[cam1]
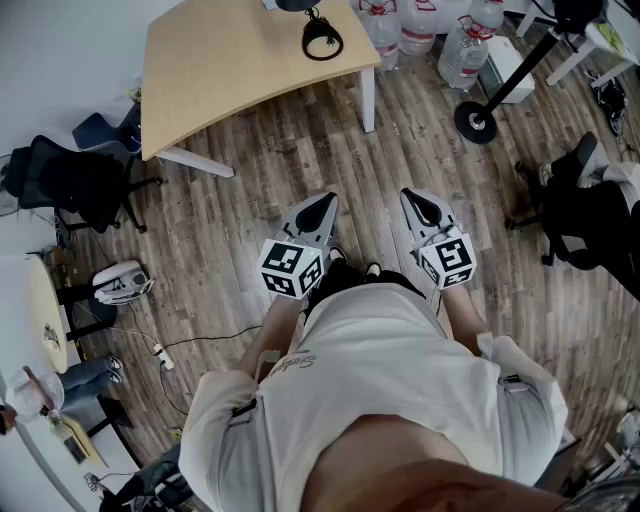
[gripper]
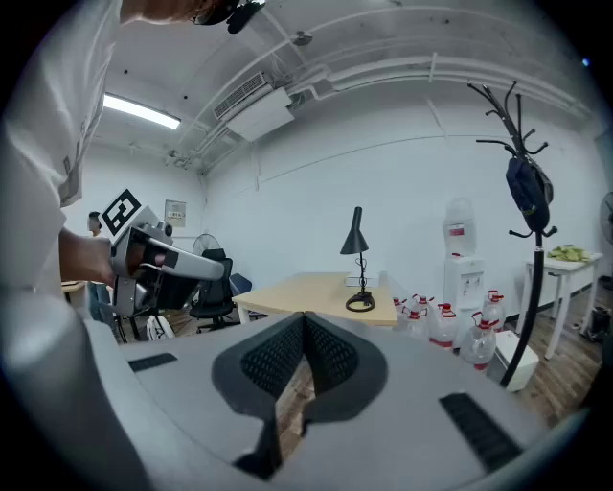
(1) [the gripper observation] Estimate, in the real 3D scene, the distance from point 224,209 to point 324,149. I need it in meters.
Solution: The distance is about 2.16 meters.
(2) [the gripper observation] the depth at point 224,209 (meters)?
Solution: Looks like 2.62 meters.
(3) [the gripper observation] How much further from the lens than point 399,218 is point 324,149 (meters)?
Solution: I'd say 0.38 meters.
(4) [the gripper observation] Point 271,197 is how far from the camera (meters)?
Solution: I'd say 2.07 meters.
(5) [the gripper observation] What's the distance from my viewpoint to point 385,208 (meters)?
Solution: Close to 1.39 meters.
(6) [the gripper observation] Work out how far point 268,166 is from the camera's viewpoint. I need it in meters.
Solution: Close to 2.13 meters.
